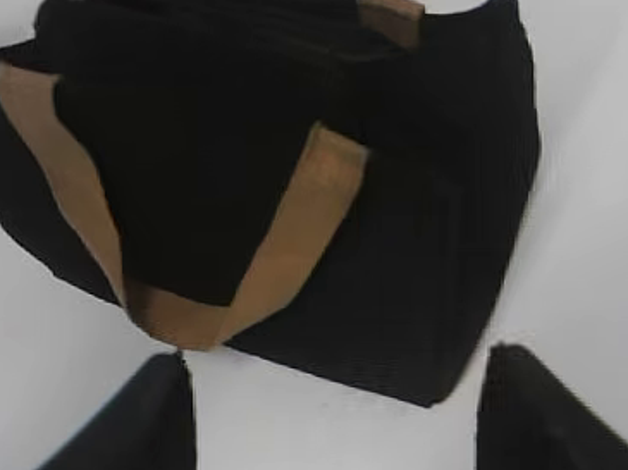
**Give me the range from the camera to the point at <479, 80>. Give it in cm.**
32.4

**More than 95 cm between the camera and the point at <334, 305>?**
no

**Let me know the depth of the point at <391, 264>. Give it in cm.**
35.6

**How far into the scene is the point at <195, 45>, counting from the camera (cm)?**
32.7

